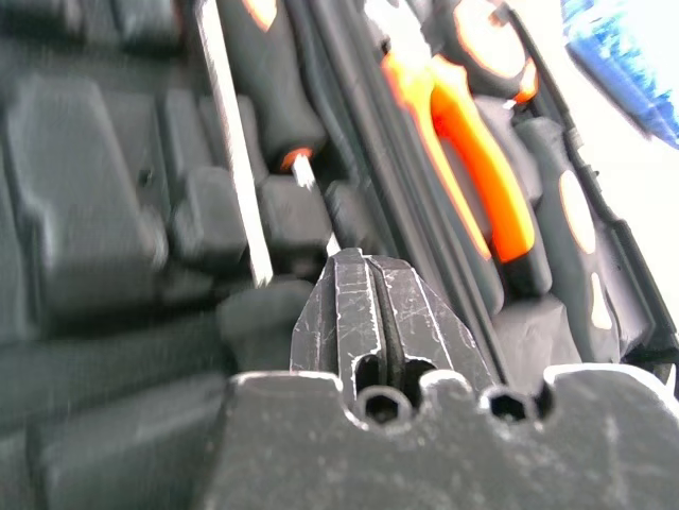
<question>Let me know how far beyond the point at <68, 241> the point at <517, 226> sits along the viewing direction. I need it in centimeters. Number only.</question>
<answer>7.8</answer>
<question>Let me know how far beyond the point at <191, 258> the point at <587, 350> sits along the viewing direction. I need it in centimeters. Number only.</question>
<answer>6.2</answer>
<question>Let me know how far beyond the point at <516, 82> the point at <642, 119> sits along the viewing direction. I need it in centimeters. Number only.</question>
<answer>17.3</answer>
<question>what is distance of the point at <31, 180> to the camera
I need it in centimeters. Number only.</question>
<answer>7.7</answer>
